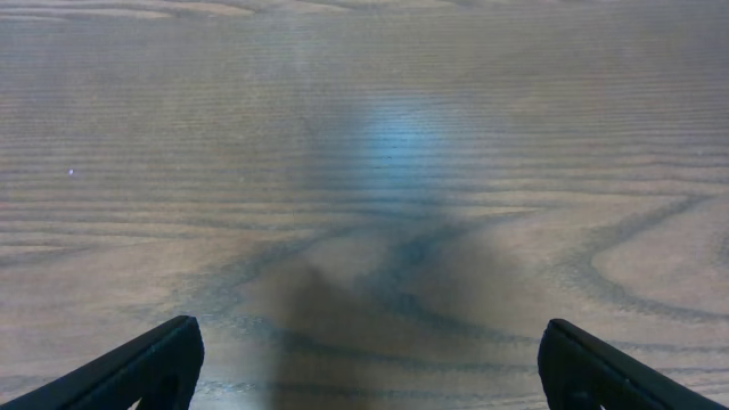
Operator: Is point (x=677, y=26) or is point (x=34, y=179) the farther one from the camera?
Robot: point (x=677, y=26)
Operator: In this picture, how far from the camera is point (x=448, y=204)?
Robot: 21.9 cm
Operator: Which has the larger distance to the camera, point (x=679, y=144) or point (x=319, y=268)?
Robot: point (x=679, y=144)
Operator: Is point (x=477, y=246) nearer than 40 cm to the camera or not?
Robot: yes
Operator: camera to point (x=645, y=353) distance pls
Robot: 18.8 cm
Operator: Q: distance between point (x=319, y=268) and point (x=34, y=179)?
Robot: 17.9 cm
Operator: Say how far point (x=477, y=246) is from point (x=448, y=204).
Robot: 3.0 cm
